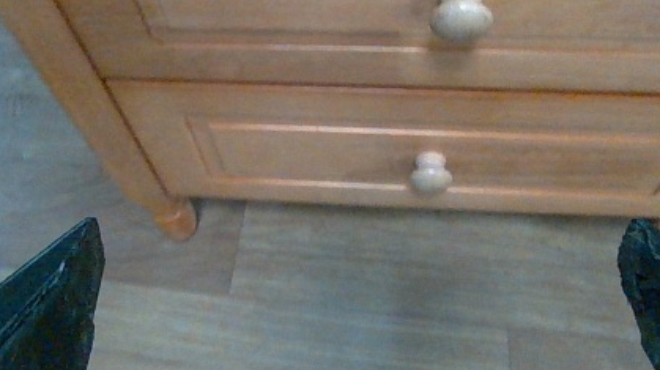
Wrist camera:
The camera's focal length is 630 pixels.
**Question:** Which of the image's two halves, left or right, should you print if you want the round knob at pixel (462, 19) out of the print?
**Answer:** Left

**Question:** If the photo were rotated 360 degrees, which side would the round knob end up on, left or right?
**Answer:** Right

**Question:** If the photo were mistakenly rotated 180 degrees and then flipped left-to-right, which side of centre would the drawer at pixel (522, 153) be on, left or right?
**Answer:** Right

